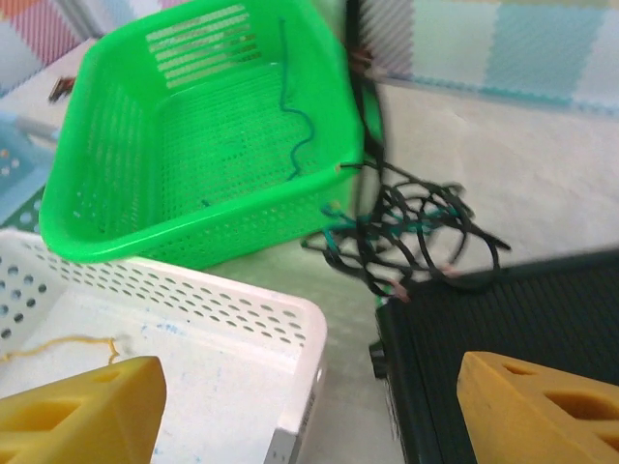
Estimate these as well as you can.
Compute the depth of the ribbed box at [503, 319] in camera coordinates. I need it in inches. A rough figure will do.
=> About 8 in from the camera.
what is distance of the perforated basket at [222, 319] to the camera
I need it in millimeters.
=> 279 mm from the camera.
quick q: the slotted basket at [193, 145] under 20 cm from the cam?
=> no
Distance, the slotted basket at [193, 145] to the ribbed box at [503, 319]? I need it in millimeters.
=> That's roughly 376 mm.
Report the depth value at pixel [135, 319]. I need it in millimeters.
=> Looks like 324 mm.
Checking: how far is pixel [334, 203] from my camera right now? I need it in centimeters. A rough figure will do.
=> Somewhere near 29 cm.
